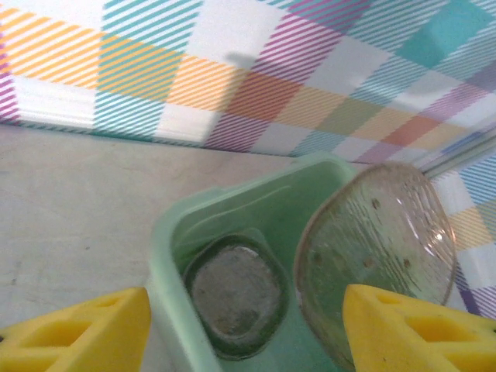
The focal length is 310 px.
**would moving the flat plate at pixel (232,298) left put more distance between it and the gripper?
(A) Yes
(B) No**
A

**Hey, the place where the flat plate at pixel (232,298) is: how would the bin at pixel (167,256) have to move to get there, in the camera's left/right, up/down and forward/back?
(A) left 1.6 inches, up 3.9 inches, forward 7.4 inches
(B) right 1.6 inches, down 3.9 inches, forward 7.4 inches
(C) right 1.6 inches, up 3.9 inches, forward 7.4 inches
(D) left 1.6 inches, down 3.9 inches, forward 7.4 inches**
B

